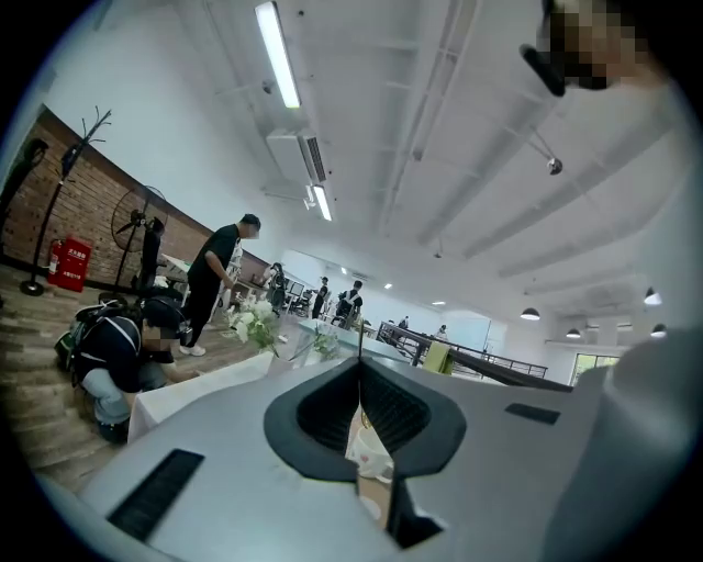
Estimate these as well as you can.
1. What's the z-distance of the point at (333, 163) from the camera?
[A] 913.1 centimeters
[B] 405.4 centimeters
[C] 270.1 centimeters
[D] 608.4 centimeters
[C]
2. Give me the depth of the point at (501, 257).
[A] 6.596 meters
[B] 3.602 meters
[B]
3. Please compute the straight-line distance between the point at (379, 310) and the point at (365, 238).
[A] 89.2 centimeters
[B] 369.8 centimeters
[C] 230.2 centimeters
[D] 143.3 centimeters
[C]
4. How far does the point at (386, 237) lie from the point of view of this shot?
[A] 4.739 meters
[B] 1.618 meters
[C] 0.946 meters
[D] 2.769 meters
[A]
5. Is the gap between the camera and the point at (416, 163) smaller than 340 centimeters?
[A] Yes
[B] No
[A]
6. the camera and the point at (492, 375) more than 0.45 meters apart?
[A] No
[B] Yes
[B]
